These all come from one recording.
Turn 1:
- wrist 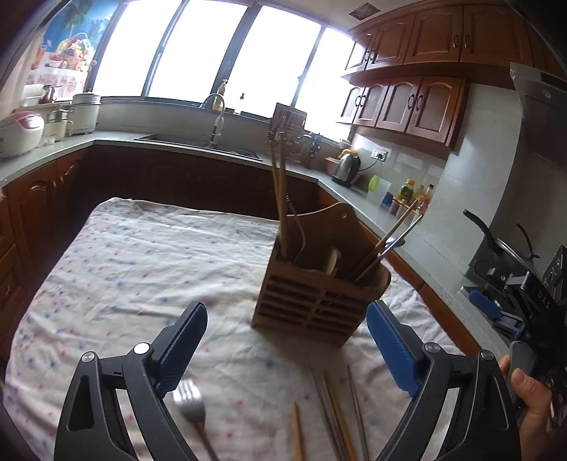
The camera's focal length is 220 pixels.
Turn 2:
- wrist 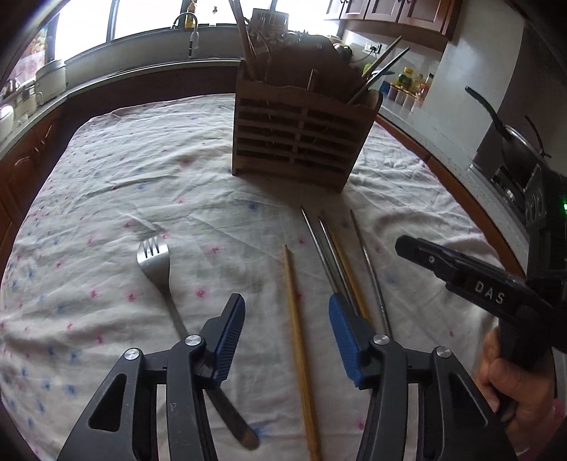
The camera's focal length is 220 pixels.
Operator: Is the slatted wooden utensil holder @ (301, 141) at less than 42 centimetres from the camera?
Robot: yes
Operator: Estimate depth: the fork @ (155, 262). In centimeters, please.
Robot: 16 centimetres.
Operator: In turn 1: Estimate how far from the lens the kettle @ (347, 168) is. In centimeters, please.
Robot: 145 centimetres, roughly.
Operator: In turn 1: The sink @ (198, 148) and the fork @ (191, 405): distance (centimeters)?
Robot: Approximately 117 centimetres.
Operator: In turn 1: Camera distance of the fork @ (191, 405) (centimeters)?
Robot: Around 16 centimetres.
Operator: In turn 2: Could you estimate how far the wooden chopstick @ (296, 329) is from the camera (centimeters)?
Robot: Estimated at 16 centimetres.
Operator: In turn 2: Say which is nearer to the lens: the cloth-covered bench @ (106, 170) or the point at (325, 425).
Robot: The point at (325, 425) sits closer.
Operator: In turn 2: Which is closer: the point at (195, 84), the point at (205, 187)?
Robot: The point at (205, 187) sits closer.
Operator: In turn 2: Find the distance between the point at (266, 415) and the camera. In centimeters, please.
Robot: That's 12 centimetres.
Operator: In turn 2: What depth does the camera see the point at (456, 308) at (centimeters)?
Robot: It's about 19 centimetres away.
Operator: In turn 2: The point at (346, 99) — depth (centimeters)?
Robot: It's about 21 centimetres away.
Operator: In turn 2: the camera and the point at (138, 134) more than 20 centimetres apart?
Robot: yes
